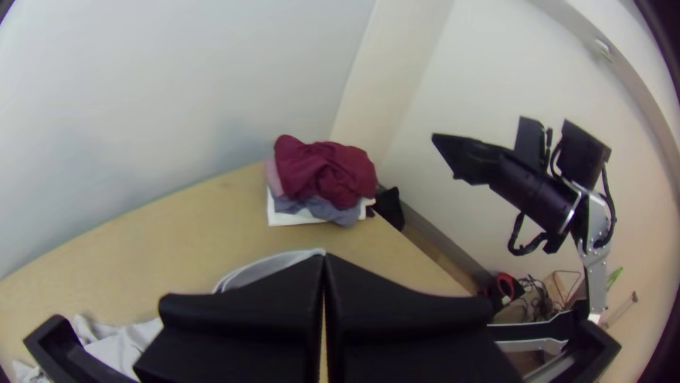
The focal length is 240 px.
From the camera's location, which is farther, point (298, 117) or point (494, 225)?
point (494, 225)

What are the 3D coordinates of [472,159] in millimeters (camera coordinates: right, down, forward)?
(153, -37, 214)

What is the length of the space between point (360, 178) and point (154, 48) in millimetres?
543

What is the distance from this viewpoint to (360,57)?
88.0 centimetres

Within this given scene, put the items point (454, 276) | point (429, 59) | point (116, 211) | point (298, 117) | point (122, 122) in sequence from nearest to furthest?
point (122, 122) → point (116, 211) → point (298, 117) → point (429, 59) → point (454, 276)

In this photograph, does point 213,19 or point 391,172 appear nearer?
point 213,19

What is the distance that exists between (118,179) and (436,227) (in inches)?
85.76

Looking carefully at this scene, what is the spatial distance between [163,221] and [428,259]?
2.286 feet

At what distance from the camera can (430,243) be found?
80.55 inches

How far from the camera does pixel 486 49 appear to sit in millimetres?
1138

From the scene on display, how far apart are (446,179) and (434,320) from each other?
6.454ft

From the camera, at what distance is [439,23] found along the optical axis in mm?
1164

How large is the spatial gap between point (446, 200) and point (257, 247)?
1747 millimetres

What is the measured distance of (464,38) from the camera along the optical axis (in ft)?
3.978

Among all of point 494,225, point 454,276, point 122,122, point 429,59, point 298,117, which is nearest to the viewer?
point 122,122

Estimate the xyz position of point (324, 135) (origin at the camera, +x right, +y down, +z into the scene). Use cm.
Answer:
(0.6, -27.0, 105.9)

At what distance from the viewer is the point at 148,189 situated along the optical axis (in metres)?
0.519

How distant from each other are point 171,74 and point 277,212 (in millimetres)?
403

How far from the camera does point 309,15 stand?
0.562m

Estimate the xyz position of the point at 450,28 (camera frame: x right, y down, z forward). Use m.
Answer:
(0.896, -1.170, 1.237)

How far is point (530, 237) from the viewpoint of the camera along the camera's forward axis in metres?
1.355

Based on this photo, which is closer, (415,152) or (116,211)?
(116,211)

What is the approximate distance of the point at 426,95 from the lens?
1.587 m
